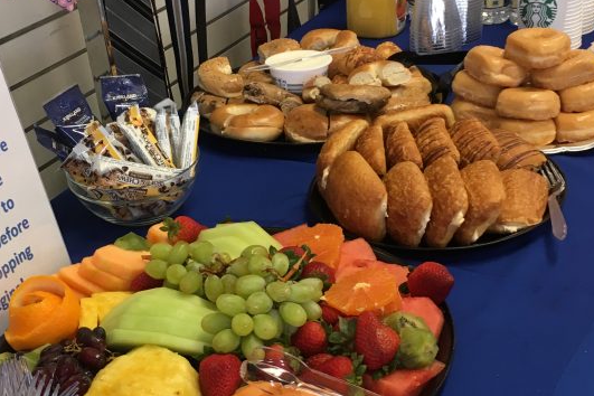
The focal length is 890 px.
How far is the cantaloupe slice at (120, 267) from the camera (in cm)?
127.4
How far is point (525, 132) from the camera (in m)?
1.648
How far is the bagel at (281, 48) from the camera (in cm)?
205.9
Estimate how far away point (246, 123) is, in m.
1.789
